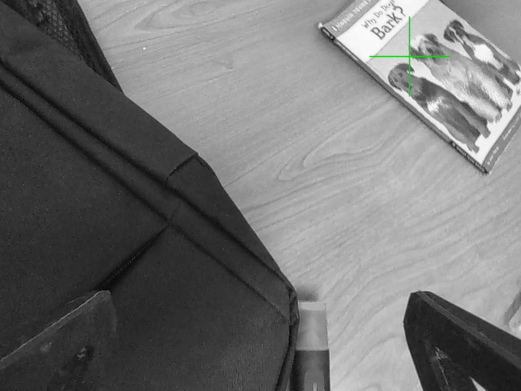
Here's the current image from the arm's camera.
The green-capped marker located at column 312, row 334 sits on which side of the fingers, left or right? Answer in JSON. {"result": "right"}
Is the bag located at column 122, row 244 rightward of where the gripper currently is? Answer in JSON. {"result": false}
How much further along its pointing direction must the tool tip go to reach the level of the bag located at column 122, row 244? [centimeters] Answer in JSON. {"result_cm": 7.8}
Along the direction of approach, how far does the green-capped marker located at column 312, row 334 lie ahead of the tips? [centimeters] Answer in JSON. {"result_cm": 8.8}
